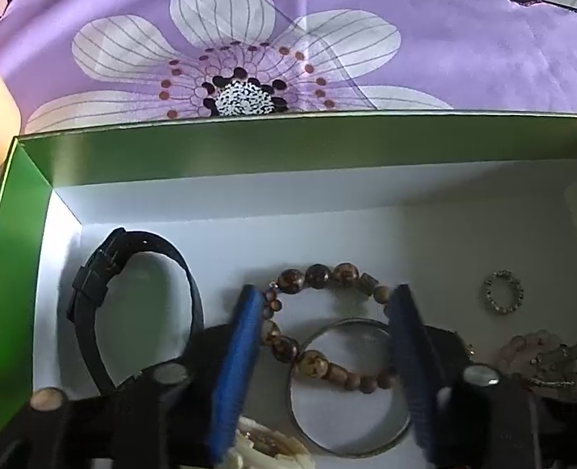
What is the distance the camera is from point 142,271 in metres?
0.183

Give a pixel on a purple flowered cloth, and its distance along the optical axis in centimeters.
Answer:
[460, 55], 26.0 centimeters

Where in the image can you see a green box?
[11,233]

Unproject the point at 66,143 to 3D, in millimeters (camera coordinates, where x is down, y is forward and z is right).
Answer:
(-30, 132, -79)

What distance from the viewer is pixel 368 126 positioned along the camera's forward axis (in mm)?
143

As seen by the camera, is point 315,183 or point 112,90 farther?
point 112,90

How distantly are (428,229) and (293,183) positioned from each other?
2.93 inches

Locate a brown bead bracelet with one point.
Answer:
(323,281)

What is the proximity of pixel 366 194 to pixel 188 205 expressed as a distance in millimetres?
80

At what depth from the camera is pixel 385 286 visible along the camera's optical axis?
184 millimetres

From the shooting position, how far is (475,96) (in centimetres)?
24.5

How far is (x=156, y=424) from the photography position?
6.7 centimetres

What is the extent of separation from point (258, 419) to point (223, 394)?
9.4 cm

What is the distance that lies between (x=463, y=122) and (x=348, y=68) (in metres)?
0.119

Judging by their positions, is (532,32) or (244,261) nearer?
(244,261)

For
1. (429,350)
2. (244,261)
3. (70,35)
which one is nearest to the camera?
(429,350)

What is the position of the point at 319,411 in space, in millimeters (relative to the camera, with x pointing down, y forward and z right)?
(74, 165, 12)

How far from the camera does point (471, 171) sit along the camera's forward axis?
18.0cm

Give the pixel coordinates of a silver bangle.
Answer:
[350, 439]

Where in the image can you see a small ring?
(502,292)

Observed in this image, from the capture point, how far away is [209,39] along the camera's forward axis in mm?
249

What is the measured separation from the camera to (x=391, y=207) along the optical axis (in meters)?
0.203

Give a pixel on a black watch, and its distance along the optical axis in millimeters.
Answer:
(131,295), 179 millimeters
